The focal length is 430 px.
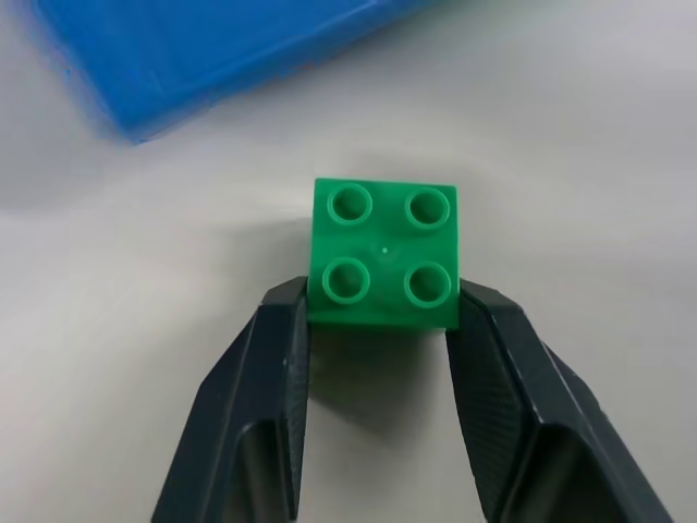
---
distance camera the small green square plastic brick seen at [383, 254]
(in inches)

Roughly 3.5 in

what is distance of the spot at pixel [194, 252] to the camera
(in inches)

Roughly 4.2 in

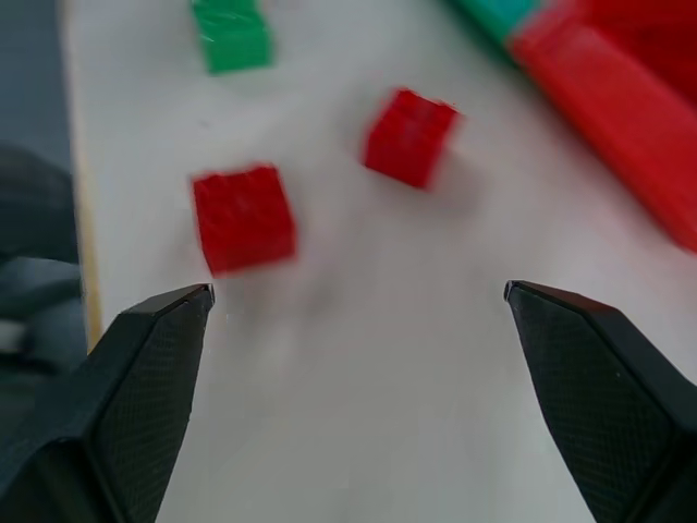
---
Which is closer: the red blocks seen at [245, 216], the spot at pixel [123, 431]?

The spot at pixel [123, 431]

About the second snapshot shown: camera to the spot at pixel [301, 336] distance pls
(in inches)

Roughly 5.8 in

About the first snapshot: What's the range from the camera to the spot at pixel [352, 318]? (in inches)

Roughly 3.5 in

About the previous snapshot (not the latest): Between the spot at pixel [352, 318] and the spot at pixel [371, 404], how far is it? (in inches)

Roughly 0.8 in

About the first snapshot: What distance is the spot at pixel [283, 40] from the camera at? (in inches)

Roughly 3.8 in

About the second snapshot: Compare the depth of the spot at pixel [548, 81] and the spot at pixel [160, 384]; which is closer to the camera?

The spot at pixel [160, 384]

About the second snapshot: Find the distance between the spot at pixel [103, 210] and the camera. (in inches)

Roughly 6.5 in

